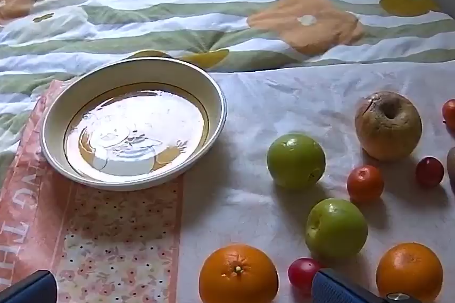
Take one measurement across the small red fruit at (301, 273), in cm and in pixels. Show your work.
Real span ≈ 2.7 cm
Endpoints: (295, 288), (309, 258)
Span in pixels = √((309 − 295)² + (288 − 258)²) = 33 px
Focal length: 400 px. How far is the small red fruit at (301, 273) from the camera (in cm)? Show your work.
Depth = focal length × real span ÷ span in pixels = 400 × 2.7 ÷ 33 = 32.7 cm
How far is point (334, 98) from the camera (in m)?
0.45
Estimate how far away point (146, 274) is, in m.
0.33
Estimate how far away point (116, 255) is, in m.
0.35
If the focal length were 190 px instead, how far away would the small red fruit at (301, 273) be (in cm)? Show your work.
Depth = focal length × real span ÷ span in pixels = 190 × 2.7 ÷ 33 = 15.5 cm
